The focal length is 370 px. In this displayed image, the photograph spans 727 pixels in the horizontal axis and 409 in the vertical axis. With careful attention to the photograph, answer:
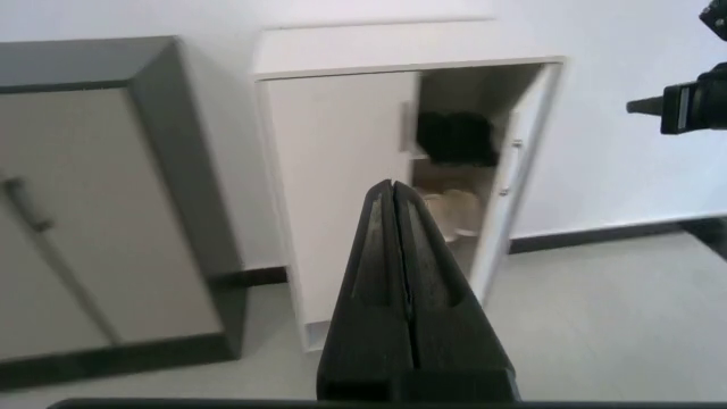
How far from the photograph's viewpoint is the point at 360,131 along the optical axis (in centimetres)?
63.6

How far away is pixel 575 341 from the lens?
1057 mm

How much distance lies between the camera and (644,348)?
105.2 cm

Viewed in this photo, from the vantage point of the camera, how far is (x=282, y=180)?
67.2 centimetres

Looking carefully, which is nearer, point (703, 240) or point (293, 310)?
point (293, 310)

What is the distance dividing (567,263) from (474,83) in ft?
2.383

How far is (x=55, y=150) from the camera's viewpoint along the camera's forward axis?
0.586 m

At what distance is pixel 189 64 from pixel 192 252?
0.391 meters

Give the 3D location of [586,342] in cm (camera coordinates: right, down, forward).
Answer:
(63.6, 37.3, 105.6)

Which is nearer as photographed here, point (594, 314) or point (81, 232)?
point (81, 232)

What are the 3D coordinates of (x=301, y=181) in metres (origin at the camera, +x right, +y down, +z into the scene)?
(-0.107, -0.052, 0.680)

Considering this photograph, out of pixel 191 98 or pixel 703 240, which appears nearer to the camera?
pixel 191 98

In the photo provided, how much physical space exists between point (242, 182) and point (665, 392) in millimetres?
1211

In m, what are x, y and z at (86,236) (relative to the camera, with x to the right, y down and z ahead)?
(-0.504, 0.049, 0.691)

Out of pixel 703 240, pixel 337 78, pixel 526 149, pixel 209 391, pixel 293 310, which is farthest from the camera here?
pixel 703 240

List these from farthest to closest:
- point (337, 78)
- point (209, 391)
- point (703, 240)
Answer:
point (703, 240), point (209, 391), point (337, 78)

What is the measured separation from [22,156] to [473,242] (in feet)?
2.852

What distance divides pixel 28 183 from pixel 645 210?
169.0cm

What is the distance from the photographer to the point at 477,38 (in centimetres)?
69.7

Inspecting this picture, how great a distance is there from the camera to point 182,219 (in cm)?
69.8

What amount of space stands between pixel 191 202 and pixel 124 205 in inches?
4.62

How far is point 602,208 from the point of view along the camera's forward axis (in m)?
1.265

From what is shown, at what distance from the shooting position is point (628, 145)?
3.675 feet
